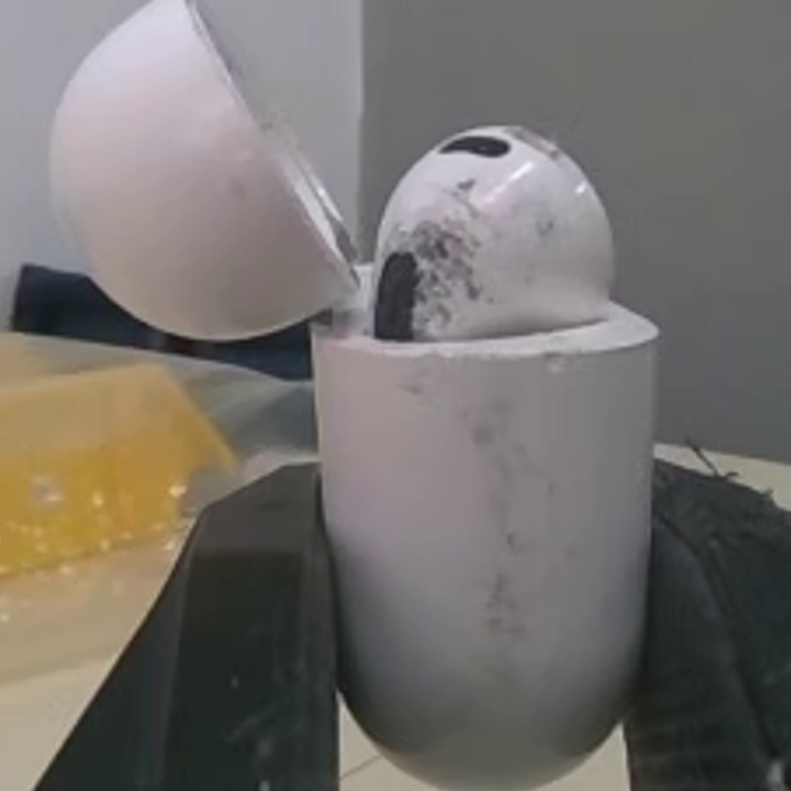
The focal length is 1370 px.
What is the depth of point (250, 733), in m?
0.066
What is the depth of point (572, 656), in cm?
7.9
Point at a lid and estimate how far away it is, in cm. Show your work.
Position in the image: (204, 222)
Endpoints: (87, 59), (277, 328)
Apparent span = √((277 − 87)² + (328 − 59)²) = 329 px
Actual span ≈ 2.0 cm
Distance from the camera = focal length × actual span / apparent span = 1370 × 2.0 / 329 = 8.3 cm
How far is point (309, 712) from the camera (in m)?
0.067
